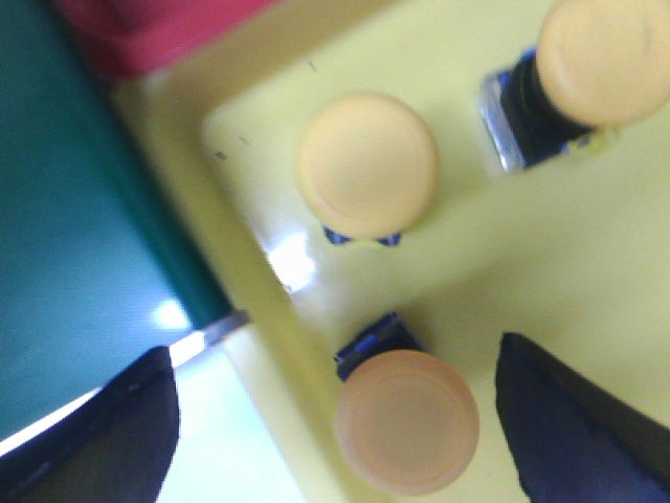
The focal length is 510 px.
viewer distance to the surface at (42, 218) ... 0.15 metres
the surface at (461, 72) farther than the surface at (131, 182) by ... 0.06 metres
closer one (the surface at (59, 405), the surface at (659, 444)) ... the surface at (659, 444)
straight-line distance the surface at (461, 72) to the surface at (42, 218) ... 0.16 metres
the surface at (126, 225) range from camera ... 0.15 metres
